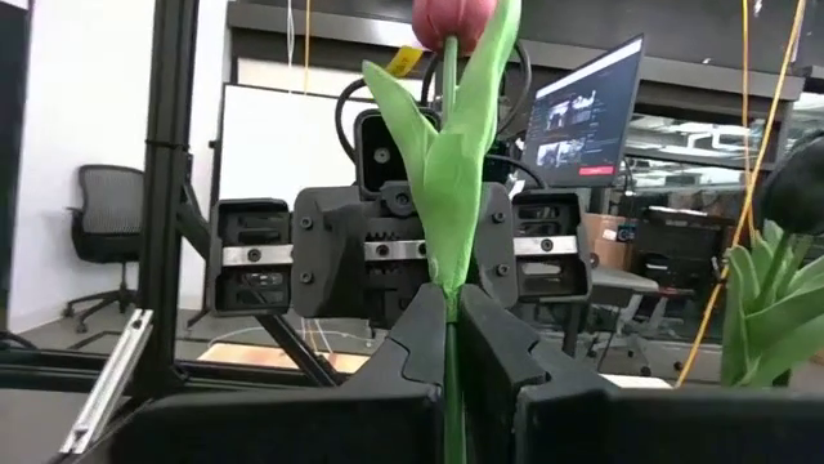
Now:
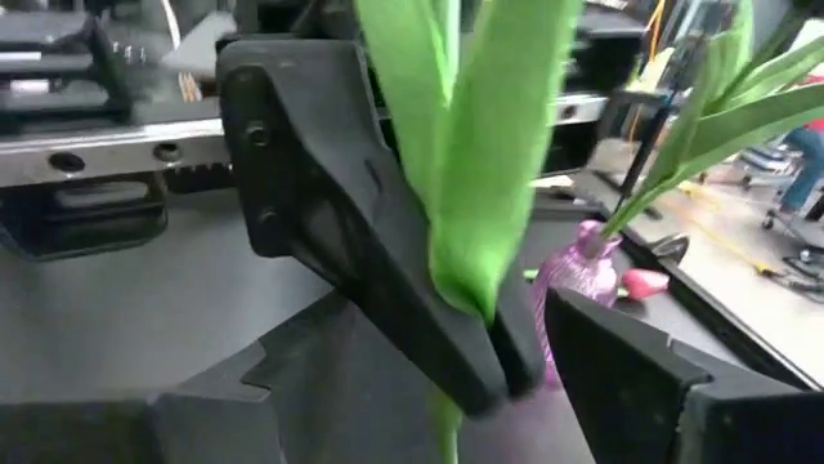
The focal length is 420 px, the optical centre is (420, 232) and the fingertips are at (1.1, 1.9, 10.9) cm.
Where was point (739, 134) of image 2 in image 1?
[794, 327]
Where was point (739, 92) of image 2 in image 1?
[789, 291]
